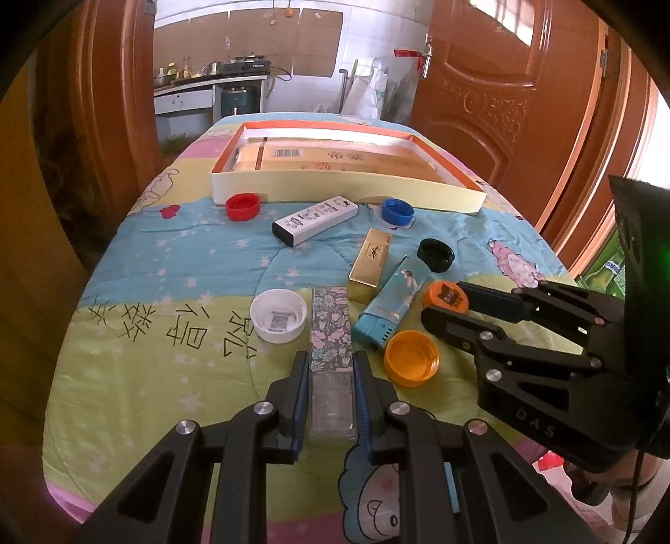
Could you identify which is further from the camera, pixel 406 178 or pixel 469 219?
pixel 469 219

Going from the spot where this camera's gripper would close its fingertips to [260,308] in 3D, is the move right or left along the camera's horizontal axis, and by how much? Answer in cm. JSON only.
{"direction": "left", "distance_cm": 3.9}

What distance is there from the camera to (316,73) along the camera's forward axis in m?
1.493

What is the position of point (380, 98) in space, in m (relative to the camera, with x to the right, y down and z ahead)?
(0.295, -1.195, 1.228)

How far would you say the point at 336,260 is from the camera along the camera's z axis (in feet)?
0.600

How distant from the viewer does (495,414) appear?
8.1 cm

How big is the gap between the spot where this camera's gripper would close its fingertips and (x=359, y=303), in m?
0.044

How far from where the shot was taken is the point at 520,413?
71 mm

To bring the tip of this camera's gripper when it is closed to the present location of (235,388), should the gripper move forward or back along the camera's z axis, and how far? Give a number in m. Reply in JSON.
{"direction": "back", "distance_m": 0.018}

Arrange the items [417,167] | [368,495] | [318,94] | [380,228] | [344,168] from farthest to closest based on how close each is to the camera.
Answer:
[318,94] > [417,167] > [344,168] > [380,228] > [368,495]

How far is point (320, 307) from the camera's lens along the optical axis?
128 millimetres

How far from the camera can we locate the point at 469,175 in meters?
0.396

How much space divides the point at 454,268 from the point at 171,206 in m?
0.264

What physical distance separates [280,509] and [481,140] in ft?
3.070

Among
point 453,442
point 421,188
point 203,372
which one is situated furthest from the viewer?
point 421,188

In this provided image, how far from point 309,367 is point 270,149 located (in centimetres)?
30.8

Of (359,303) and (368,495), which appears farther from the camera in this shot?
(359,303)

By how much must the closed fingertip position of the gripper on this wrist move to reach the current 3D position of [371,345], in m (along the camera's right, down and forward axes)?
(0.021, -0.006, 0.005)

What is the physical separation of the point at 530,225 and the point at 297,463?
1.392ft

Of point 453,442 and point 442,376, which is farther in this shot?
point 442,376

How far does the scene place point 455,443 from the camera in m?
0.061

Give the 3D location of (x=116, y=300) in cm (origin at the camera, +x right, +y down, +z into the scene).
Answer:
(-14.7, 0.5, 12.9)

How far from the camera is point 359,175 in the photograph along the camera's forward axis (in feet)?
0.709

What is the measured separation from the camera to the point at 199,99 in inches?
44.24

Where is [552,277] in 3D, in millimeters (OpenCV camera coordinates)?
(260, -18, 221)

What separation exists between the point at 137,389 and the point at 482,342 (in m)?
0.176
